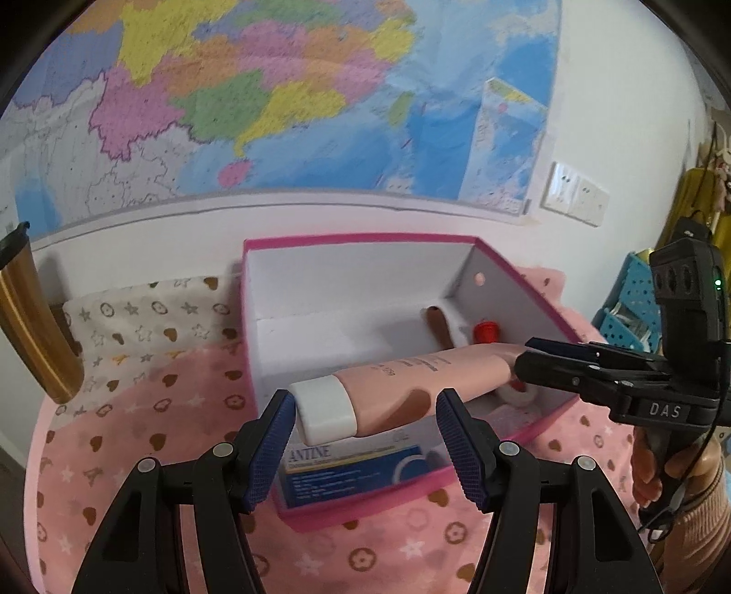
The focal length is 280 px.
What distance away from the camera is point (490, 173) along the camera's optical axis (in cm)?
31.8

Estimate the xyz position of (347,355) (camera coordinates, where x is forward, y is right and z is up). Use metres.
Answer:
(0.302, -0.020, -0.036)

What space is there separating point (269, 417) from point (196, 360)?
23.2 cm

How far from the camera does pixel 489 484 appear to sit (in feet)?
0.205

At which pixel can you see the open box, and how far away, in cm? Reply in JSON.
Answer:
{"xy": [361, 238], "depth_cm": 29.1}

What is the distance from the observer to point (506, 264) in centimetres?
30.8

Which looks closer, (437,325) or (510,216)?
(437,325)

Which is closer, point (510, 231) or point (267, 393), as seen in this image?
point (267, 393)

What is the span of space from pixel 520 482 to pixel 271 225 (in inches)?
12.30

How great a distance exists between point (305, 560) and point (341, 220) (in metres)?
0.336

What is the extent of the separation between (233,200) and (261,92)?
12.1 cm

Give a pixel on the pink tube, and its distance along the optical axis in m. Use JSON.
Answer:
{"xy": [402, 389], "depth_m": 0.126}

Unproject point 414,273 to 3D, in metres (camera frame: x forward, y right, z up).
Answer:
(0.352, 0.060, 0.061)

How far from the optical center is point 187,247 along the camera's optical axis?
267 millimetres

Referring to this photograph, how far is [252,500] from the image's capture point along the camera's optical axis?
0.062 meters

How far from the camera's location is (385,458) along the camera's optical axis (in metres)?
0.196

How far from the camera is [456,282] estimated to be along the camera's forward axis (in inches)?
15.46

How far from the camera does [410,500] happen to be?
184 mm

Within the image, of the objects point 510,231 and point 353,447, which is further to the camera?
point 510,231
